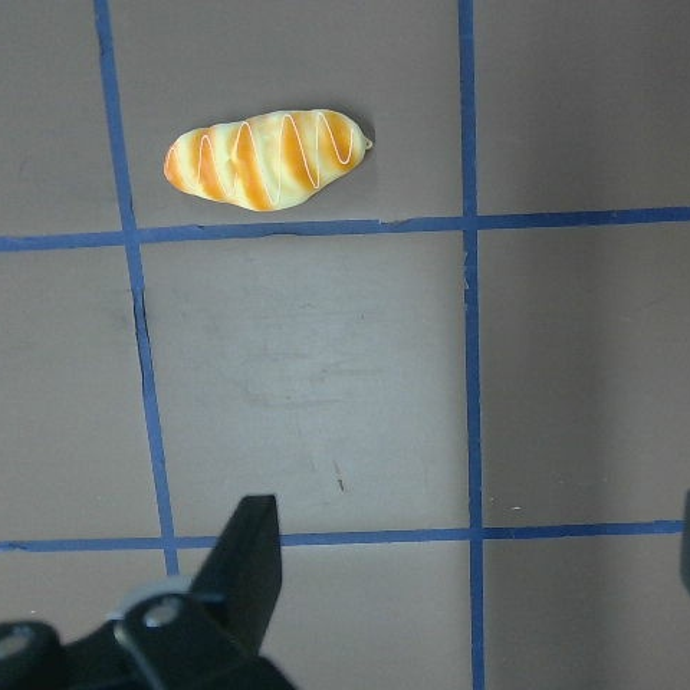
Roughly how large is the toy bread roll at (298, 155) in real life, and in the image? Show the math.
True size ≈ 13.5 cm
Endpoints: (172, 182), (370, 141)
Size in pixels = √((370 − 172)² + (182 − 141)²) = 202 px
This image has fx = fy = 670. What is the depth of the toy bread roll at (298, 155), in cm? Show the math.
Depth = focal length × true size / size in pixels = 670 × 13.5 / 202 = 44.8 cm
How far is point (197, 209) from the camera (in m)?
0.471
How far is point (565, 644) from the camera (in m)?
0.548
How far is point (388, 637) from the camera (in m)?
0.548
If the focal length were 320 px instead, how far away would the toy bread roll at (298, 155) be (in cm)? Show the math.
Depth = focal length × true size / size in pixels = 320 × 13.5 / 202 = 21.4 cm
